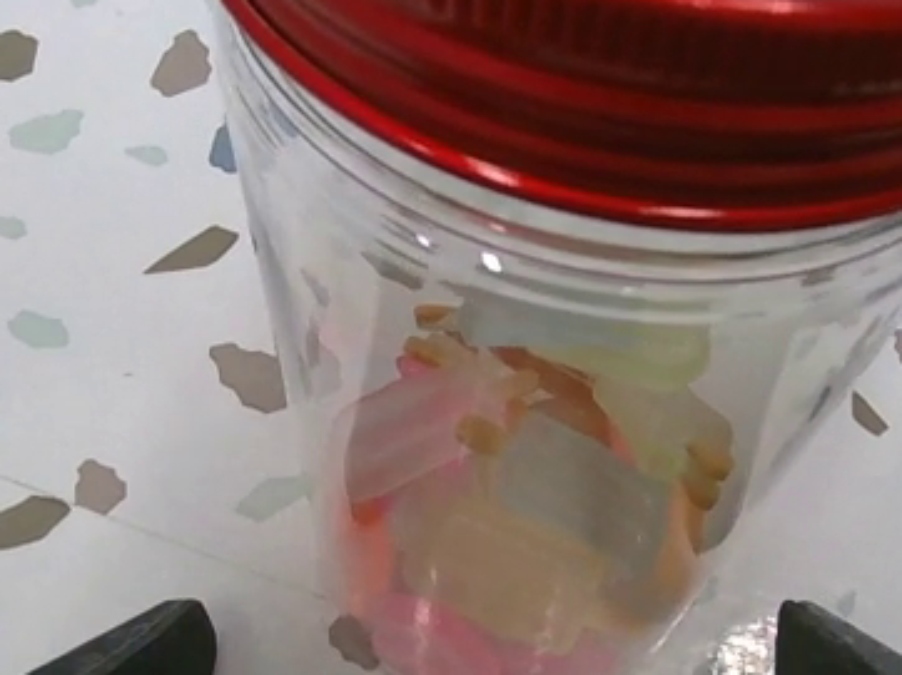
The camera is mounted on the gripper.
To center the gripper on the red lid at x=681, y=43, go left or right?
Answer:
Right, judging by the image.
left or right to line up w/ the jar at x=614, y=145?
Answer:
Right, that's it.
